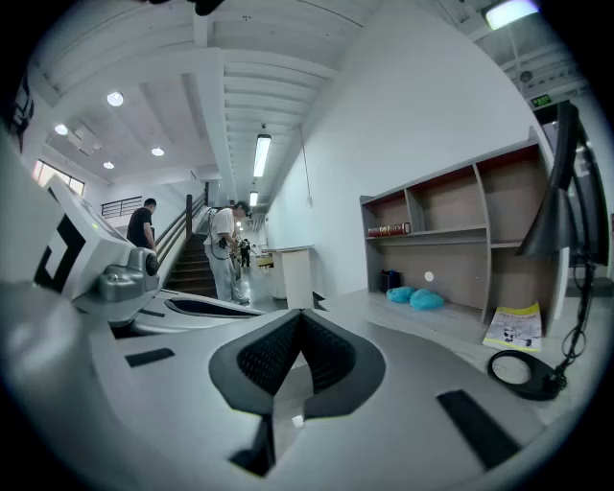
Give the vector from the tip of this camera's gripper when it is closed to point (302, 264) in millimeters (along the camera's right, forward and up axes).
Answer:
(-34, 1387, -176)

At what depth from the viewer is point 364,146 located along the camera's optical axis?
90.9 cm

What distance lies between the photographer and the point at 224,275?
6.285 feet

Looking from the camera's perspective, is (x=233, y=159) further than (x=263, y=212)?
No

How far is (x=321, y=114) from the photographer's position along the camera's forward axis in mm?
1330

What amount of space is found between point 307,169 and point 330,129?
63.7cm

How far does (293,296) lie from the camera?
1459 mm

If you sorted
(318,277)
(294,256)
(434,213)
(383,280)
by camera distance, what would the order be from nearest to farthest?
(434,213)
(383,280)
(294,256)
(318,277)

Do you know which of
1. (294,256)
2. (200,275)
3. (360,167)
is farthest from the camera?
(200,275)

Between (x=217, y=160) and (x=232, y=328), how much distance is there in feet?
10.14

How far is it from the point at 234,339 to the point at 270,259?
2052 millimetres

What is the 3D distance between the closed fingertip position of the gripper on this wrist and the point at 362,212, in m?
0.85

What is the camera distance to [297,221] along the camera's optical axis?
2.27m

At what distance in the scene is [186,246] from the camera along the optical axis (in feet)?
9.10

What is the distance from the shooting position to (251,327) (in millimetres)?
73

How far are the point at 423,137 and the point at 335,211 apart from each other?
0.93m

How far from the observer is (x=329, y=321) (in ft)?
0.28

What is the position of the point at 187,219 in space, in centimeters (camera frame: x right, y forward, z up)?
(-302.4, 305.6, 58.8)

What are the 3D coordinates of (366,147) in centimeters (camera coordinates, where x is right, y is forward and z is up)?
(42.8, 89.4, 68.6)

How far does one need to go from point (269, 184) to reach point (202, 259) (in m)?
2.57

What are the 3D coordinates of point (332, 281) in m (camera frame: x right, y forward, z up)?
(0.278, 1.520, -0.424)

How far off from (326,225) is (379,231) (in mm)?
866

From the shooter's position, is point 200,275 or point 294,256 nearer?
point 294,256

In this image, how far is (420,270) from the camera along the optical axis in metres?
0.64

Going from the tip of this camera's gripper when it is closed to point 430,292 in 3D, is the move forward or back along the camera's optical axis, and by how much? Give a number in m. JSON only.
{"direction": "forward", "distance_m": 0.424}

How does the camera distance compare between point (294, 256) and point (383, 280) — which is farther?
point (294, 256)

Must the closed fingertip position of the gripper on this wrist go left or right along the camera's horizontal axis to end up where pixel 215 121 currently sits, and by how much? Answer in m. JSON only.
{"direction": "left", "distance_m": 1.171}
